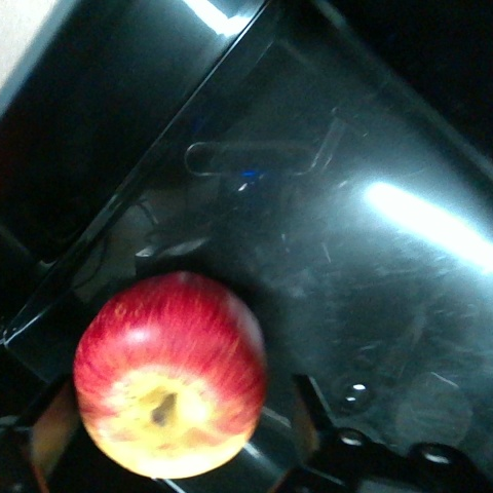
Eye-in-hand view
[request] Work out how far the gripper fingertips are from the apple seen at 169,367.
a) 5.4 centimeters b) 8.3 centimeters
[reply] a
